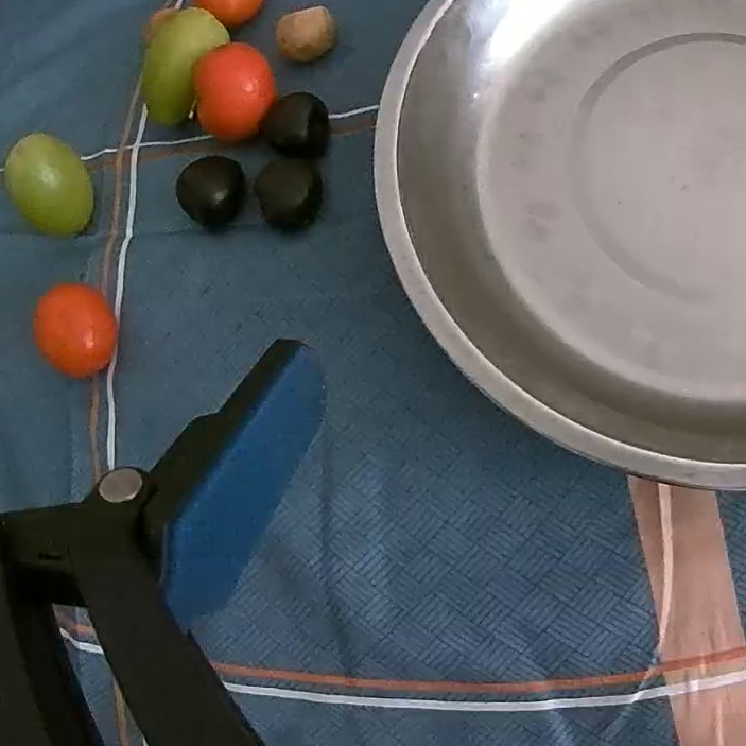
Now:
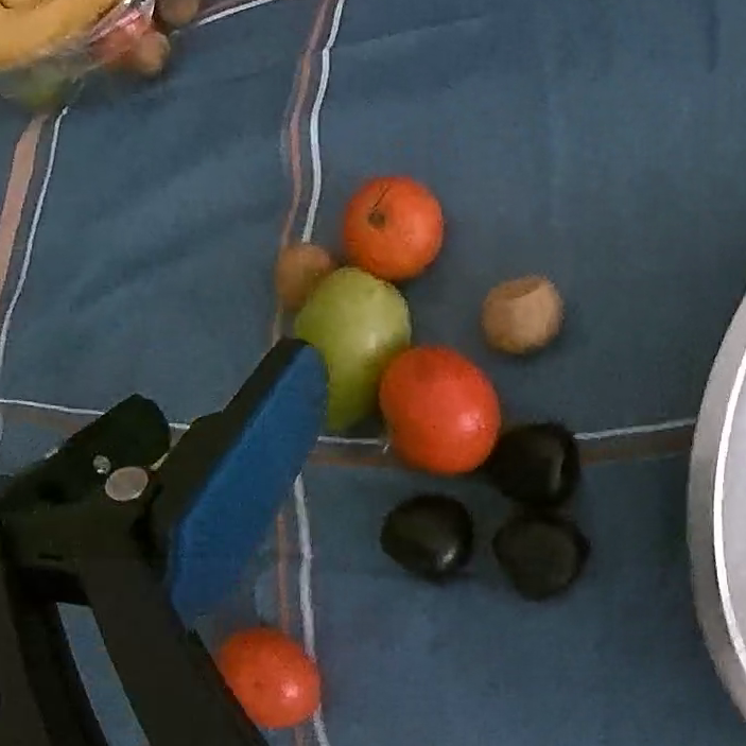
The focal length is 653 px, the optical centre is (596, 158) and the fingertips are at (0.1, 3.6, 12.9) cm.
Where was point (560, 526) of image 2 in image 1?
[302, 164]
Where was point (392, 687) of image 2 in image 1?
[169, 329]
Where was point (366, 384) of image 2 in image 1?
[187, 76]
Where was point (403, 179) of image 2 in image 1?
out of view
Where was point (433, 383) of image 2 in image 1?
[227, 55]
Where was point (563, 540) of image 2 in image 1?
[301, 172]
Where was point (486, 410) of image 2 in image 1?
[262, 80]
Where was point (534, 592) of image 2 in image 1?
[280, 224]
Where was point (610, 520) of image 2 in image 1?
[346, 173]
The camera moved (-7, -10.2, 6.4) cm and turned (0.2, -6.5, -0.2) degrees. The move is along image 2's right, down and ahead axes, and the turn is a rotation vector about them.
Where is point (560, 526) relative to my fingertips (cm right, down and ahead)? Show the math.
Same point in image 1: (302, 164)
Lens distortion: too large to triangulate
Depth by eye ~ 16.4 cm
Right of the camera ~ -1.0 cm
Down from the camera ~ 10.5 cm
Offset = (right, down, depth) - fingertips = (-1.0, 10.5, 16.4) - (0.1, 3.6, 12.9) = (-1.1, 6.9, 3.5) cm
Between the fingers? no
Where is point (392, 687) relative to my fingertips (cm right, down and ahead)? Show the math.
Same point in image 1: (169, 329)
Lens distortion: too large to triangulate
Depth by eye ~ 14.8 cm
Right of the camera ~ -6.5 cm
Down from the camera ~ 16.7 cm
Offset = (right, down, depth) - fingertips = (-6.5, 16.7, 14.8) - (0.1, 3.6, 12.9) = (-6.6, 13.1, 1.9) cm
Between the fingers? no
